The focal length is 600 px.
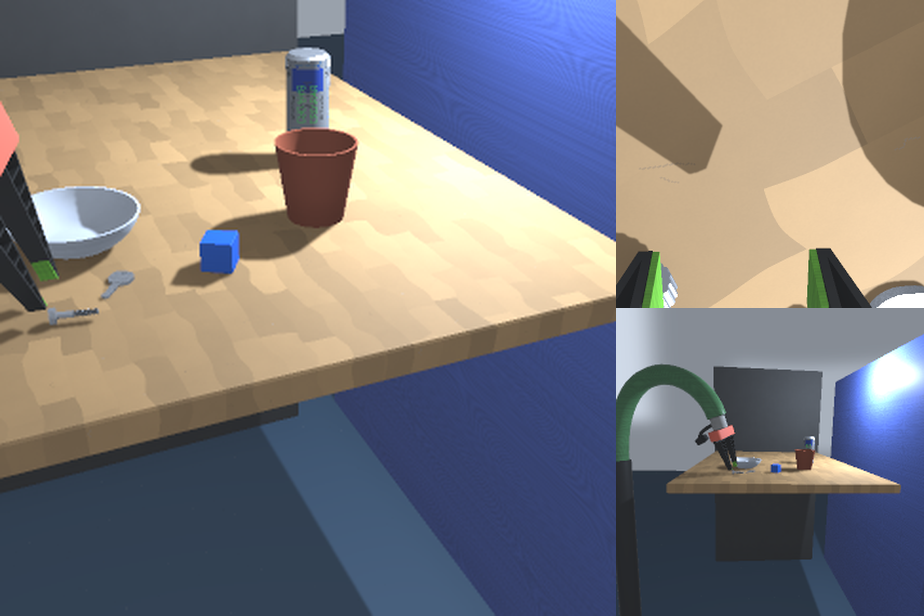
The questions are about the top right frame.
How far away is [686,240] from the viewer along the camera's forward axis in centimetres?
15.9

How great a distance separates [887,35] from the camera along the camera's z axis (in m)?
0.137

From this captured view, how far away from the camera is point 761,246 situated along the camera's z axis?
168 mm

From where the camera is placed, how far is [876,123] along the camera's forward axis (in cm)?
15.2

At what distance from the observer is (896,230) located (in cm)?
18.0

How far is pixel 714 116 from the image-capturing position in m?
0.137

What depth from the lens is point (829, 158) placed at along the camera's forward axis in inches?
6.10

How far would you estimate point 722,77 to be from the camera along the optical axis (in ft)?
0.431
